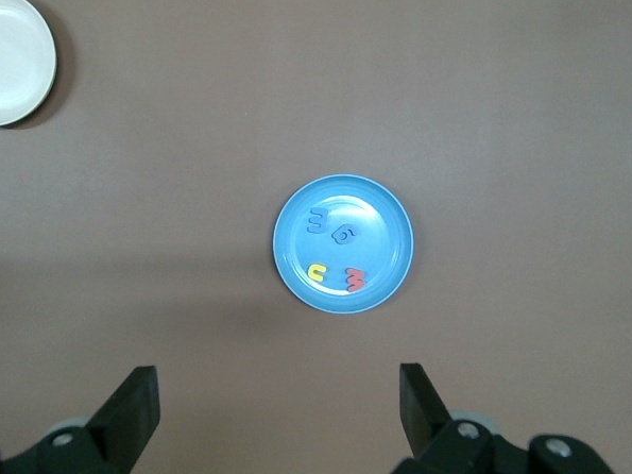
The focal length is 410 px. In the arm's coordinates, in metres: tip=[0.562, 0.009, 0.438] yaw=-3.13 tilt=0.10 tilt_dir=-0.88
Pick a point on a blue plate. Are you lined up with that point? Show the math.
Blue plate: pixel (343, 235)
Where the gripper would land: (316, 250)
Gap right in the image ≈ 0.039 m
Gap up in the image ≈ 0.022 m
Image right, in the arm's axes = (cos(yaw), sin(yaw)) = (cos(-3.13), sin(-3.13)) = (-1.000, -0.012)
Image up, in the arm's axes = (-sin(yaw), cos(yaw)) = (0.012, -1.000)
Move = gap right × image right + gap up × image up = 0.039 × (-1.000, -0.012) + 0.022 × (0.012, -1.000) = (-0.039, -0.022) m
New position = tip + move = (0.562, 0.009) + (-0.039, -0.022) = (0.523, -0.013) m
Length of the move = √((-0.039)² + (-0.022)²) = 0.045 m
Lined up (within 0.02 m)? 0.045 ≥ 0.02, so no
